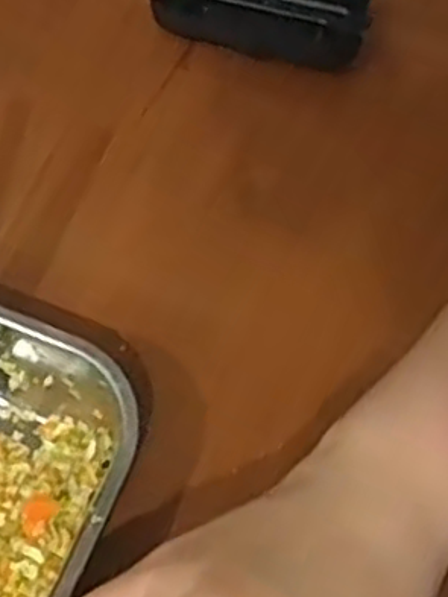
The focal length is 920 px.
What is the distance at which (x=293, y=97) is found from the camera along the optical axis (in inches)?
19.52

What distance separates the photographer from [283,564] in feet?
0.93

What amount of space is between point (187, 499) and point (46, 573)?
0.229 ft

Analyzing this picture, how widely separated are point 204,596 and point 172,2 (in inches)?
12.85

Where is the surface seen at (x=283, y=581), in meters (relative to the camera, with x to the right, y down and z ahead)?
(0.016, 0.081, 0.278)

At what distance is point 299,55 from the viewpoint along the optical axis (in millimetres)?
492

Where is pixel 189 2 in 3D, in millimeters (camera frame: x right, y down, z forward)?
(-19, -163, 493)

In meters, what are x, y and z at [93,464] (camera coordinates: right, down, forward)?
(-0.049, 0.061, 0.344)

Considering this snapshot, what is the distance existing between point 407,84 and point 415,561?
0.927 feet

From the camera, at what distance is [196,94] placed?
1.624 ft

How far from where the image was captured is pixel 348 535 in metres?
0.30

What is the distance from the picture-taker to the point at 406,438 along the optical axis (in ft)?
1.07

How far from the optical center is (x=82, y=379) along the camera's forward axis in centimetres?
35.7

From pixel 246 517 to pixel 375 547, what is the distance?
0.132 feet

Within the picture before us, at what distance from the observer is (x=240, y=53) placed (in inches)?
19.24

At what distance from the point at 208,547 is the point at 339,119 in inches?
11.14

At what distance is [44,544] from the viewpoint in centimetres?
32.3
